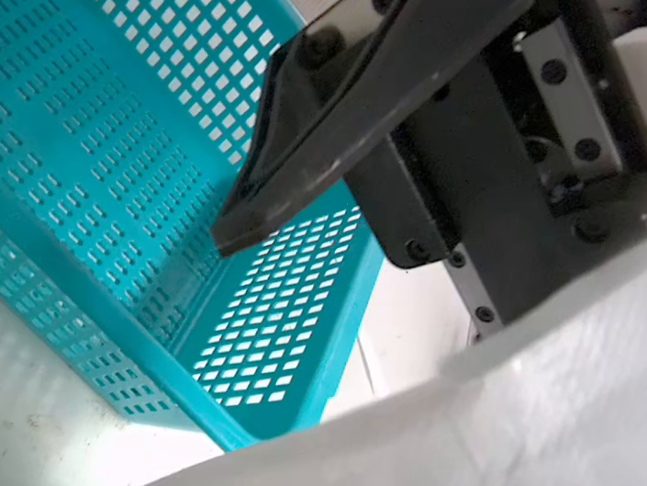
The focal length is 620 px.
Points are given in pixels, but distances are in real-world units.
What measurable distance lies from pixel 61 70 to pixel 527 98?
320 mm

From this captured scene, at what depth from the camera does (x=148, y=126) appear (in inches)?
16.74

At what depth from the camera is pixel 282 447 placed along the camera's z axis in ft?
0.322

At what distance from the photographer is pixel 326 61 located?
16.2 centimetres

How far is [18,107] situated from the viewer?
0.351 m

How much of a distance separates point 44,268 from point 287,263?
0.674 feet

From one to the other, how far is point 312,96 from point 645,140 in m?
0.075

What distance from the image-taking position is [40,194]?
33.9 centimetres

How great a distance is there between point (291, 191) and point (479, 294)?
0.247ft

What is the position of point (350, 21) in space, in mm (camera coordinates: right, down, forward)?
(5, -50, 160)

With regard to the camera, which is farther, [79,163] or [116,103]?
[116,103]

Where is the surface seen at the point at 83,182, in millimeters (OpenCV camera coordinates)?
(-148, -35, 365)

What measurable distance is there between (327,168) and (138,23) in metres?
0.336

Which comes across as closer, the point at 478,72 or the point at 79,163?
the point at 478,72

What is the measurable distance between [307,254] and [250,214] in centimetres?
27.0

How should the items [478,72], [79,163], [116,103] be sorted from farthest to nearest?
[116,103], [79,163], [478,72]

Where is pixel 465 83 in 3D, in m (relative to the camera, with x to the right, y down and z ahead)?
(0.031, -0.034, 0.158)

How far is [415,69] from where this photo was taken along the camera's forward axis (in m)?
0.137

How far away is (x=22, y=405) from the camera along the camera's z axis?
28.6 cm

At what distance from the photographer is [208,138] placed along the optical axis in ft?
1.471

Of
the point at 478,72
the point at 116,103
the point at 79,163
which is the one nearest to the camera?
the point at 478,72

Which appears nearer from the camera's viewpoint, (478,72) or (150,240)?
(478,72)

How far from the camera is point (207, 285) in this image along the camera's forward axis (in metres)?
0.410
